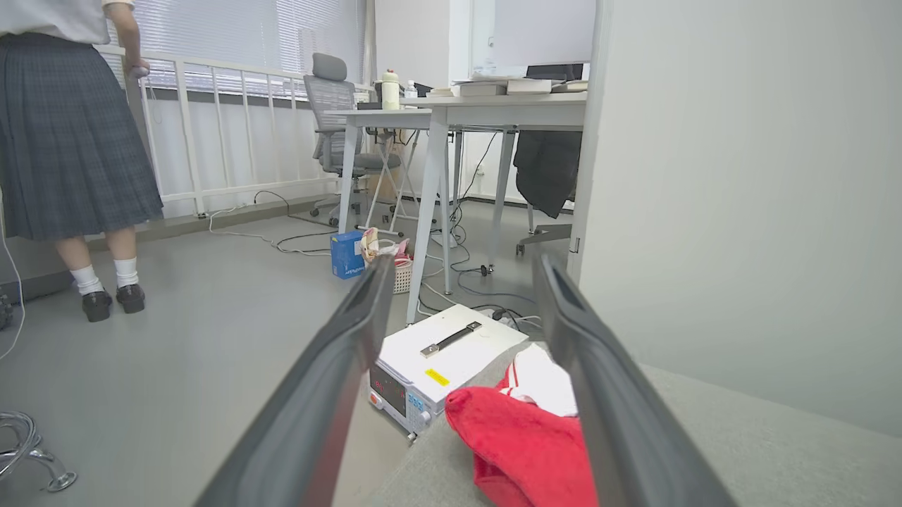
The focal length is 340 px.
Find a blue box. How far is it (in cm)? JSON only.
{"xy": [349, 266], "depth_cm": 164.8}
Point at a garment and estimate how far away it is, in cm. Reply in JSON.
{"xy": [79, 184], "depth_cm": 107.2}
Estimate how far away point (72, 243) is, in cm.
115.0
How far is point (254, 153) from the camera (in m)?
2.642
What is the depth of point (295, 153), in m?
2.909
